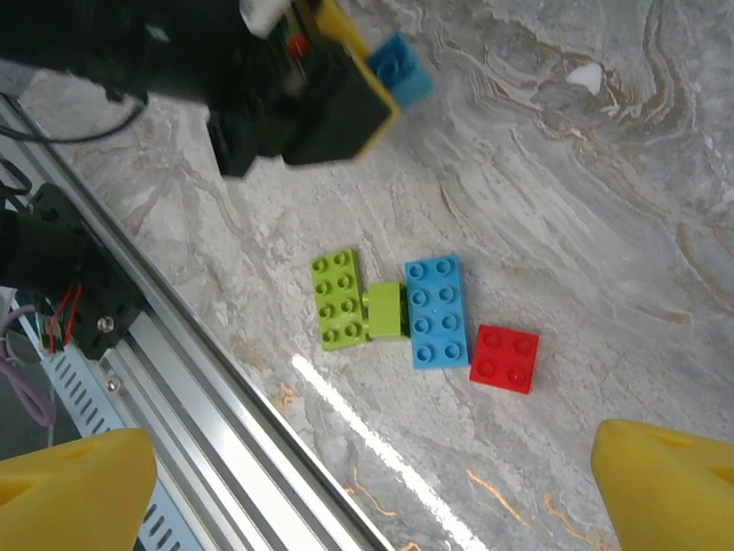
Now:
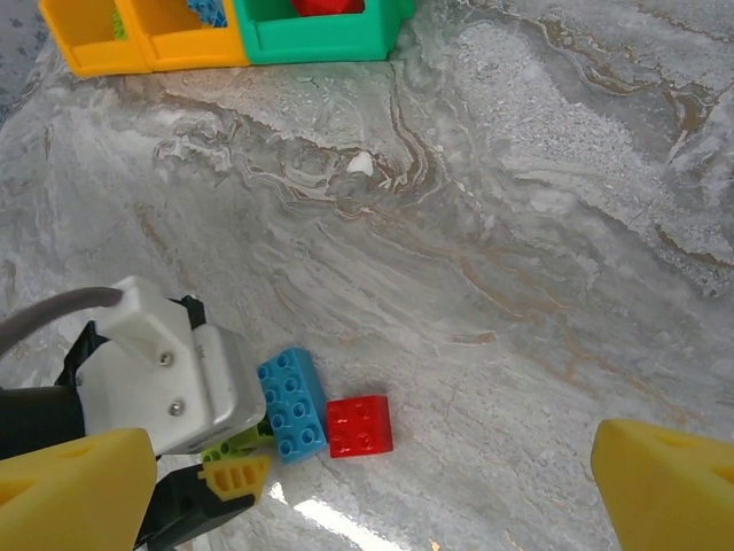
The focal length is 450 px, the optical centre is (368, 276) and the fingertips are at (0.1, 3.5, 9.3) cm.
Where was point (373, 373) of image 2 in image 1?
[531, 311]
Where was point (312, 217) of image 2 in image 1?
[507, 121]
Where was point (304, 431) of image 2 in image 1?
[449, 345]
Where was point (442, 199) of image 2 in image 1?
[678, 149]
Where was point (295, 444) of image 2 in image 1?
[435, 354]
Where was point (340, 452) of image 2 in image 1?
[480, 378]
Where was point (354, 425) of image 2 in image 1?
[506, 357]
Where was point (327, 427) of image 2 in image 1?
[473, 349]
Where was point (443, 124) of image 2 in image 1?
[712, 58]
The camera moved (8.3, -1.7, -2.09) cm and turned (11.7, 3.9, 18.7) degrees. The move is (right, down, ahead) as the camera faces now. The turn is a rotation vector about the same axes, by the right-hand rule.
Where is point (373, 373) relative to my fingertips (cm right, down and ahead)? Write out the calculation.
Match in image 1: (531, 311)
Lens distortion: small
With the camera's turn undone = (531, 311) rotated by (-11.7, -3.9, -18.7) degrees = (519, 352)
Shift in x = 519 - 373 = 146 px
Pixels from centre = 519 - 368 = 151 px
Depth = (focal length × move right - pixels from centre × move ahead) / shift = (450 × 8.3 - 151 × (-2.09)) / 146 = (3735 - (-315.59)) / 146 = 4050.59 / 146 = 27.7 cm
Right of the camera = (x - centre x) × depth / focal length = (373 - 368) × 27.7 / 450 = 0.3 cm
Down from the camera = (y - centre y) × depth / focal length = (373 - 276) × 27.7 / 450 = 6.0 cm
Offset = (right, down, depth) - fingertips = (0.3, 6.0, 27.7) - (0.1, 3.5, 9.3) = (0.2, 2.5, 18.4) cm
Between the fingers? no
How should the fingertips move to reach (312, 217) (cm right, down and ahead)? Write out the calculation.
Match in image 1: (507, 121)
Lens distortion: small
With the camera's turn undone = (507, 121) rotated by (-11.7, -3.9, -18.7) degrees = (429, 190)
Shift in x = 429 - 312 = 117 px
Pixels from centre = 429 - 368 = 61 px
Depth = (focal length × move right - pixels from centre × move ahead) / shift = (450 × 8.3 - 61 × (-2.09)) / 117 = (3735 - (-127.49)) / 117 = 3862.49 / 117 = 33.0 cm
Right of the camera = (x - centre x) × depth / focal length = (312 - 368) × 33.0 / 450 = -4.1 cm
Down from the camera = (y - centre y) × depth / focal length = (217 - 276) × 33.0 / 450 = -4.3 cm
Offset = (right, down, depth) - fingertips = (-4.1, -4.3, 33.0) - (0.1, 3.5, 9.3) = (-4.2, -7.8, 23.7) cm
Between the fingers? no
